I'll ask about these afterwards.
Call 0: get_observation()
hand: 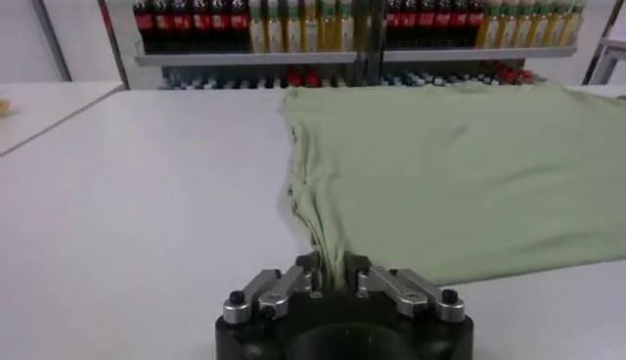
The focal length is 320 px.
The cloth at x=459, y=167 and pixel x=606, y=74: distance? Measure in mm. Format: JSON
{"result_mm": 1402}
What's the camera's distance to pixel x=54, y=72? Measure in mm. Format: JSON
{"result_mm": 1818}
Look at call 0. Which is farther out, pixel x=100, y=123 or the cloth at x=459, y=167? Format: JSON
{"result": "pixel x=100, y=123"}
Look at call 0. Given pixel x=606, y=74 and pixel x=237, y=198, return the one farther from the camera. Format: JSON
{"result": "pixel x=606, y=74"}
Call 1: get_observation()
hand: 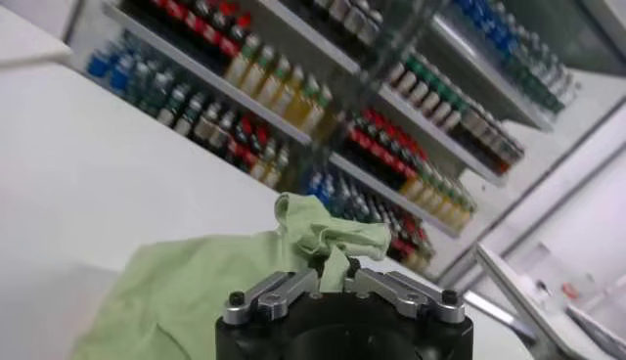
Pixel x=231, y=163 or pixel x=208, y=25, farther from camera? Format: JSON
{"result": "pixel x=231, y=163"}
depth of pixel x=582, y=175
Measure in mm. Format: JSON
{"result_mm": 2361}
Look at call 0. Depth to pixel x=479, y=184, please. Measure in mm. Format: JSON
{"result_mm": 322}
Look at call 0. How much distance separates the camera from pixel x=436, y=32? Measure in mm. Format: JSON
{"result_mm": 1338}
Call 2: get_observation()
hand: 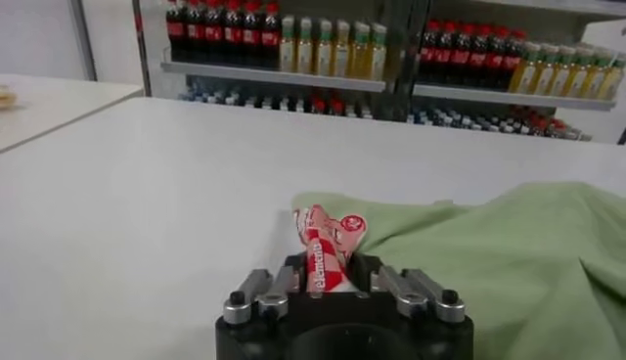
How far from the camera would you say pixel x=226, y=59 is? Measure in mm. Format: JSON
{"result_mm": 1256}
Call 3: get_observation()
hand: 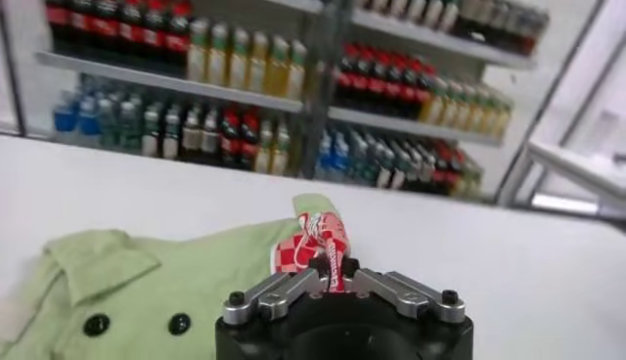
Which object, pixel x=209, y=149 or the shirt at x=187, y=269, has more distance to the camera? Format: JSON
{"result": "pixel x=209, y=149"}
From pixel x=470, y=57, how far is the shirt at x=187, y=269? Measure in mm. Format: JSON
{"result_mm": 1783}
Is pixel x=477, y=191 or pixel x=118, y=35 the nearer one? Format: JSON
{"result": "pixel x=118, y=35"}
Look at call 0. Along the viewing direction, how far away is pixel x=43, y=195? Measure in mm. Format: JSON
{"result_mm": 299}
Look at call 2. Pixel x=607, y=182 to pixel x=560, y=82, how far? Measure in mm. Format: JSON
{"result_mm": 1164}
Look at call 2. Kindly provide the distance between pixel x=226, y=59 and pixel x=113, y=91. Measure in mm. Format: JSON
{"result_mm": 771}
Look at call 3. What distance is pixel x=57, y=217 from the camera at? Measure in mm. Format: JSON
{"result_mm": 317}
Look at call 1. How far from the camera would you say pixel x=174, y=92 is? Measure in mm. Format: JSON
{"result_mm": 1277}
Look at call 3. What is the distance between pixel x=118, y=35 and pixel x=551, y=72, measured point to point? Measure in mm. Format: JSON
{"result_mm": 1653}
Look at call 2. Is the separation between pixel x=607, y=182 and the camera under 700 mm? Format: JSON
{"result": true}
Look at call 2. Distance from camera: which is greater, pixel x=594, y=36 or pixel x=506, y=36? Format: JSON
{"result": "pixel x=594, y=36"}
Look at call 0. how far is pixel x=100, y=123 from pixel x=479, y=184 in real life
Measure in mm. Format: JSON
{"result_mm": 499}
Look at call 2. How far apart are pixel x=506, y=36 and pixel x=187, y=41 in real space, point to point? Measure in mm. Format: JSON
{"result_mm": 1230}
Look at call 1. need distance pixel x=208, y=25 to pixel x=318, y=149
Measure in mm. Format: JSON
{"result_mm": 624}
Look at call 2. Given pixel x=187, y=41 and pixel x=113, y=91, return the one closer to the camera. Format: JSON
{"result": "pixel x=113, y=91"}
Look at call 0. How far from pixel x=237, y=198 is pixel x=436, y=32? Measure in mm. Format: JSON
{"result_mm": 1352}
